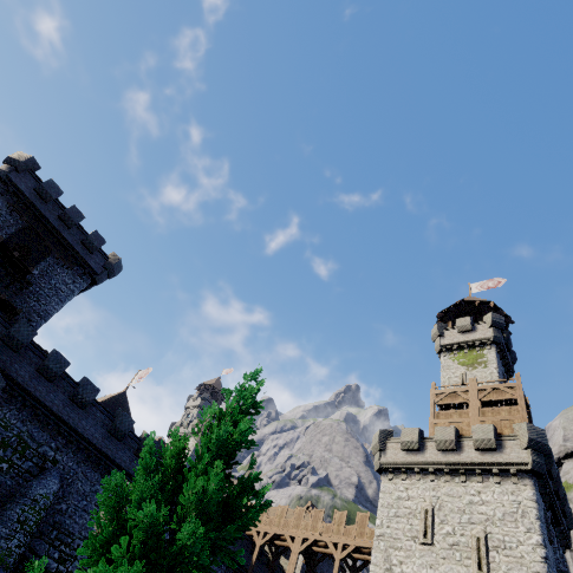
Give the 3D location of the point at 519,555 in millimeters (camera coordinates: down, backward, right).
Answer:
(15208, -20820, 12974)

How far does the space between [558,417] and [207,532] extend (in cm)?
9902

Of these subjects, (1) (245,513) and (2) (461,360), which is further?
(2) (461,360)

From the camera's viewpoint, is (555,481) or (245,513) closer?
(245,513)

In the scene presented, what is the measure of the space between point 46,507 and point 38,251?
19241mm

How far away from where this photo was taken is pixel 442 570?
21807mm

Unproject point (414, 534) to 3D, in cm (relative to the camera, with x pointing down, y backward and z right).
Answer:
(1648, -2411, 835)

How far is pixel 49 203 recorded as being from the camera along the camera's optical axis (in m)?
30.2

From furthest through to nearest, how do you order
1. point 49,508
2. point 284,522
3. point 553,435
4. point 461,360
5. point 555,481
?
point 553,435 → point 461,360 → point 284,522 → point 555,481 → point 49,508

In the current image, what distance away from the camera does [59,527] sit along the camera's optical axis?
22623mm

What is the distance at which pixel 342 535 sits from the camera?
95.9ft

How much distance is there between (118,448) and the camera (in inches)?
1065

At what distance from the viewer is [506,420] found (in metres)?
27.9

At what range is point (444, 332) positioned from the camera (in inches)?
1643

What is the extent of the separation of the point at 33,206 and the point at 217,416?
30.3 meters

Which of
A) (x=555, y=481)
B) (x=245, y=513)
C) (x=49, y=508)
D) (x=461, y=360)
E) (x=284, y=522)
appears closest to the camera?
(x=245, y=513)

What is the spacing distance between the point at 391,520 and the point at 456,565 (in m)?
4.71

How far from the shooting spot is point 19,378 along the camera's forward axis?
75.6 feet

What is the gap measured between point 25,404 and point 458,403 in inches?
1317

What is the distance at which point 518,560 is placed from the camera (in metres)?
20.7

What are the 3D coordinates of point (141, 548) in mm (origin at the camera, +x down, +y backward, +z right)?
(3017, -3938, -1670)

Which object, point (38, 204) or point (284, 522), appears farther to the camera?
point (284, 522)

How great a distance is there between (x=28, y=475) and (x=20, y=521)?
2.88 m
